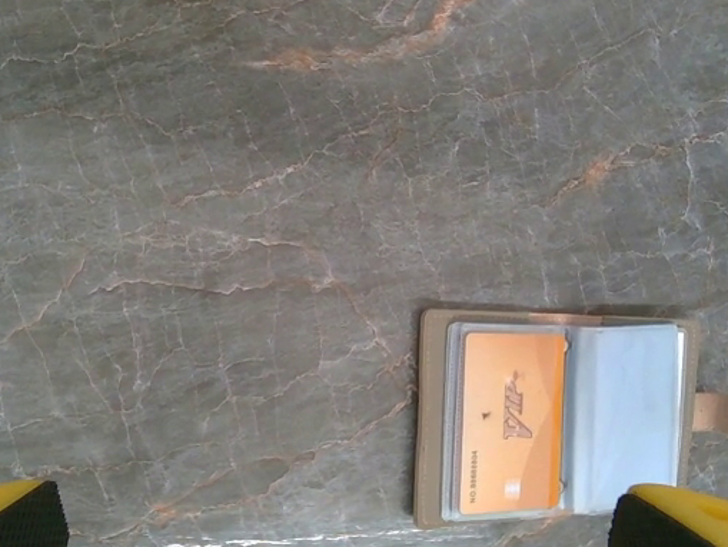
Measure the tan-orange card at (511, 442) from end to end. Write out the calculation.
True size: about 8.6 cm
Edges: (510, 510), (514, 332)
Size in the image = sqrt((514 - 510)^2 + (510 - 332)^2) = 178 px
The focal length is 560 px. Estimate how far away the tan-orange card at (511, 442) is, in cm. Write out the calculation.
Depth = focal length * true size / size in the image = 560 * 8.6 / 178 = 27.1 cm
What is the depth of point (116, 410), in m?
0.238
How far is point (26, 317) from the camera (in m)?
0.229
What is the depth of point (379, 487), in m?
0.267
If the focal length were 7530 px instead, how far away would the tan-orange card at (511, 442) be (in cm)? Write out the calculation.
Depth = focal length * true size / size in the image = 7530 * 8.6 / 178 = 363.8 cm
